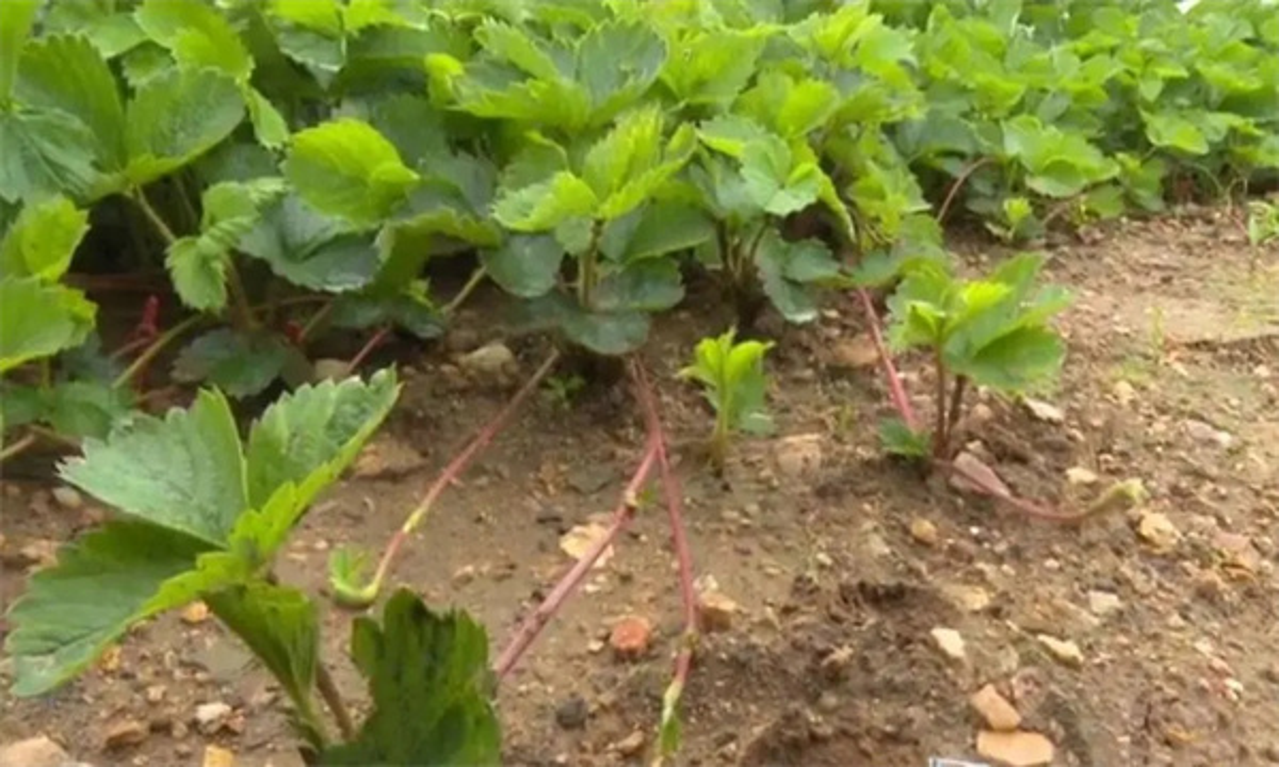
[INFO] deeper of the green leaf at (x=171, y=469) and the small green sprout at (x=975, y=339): the small green sprout
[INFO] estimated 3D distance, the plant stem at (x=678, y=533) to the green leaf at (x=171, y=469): 28 cm
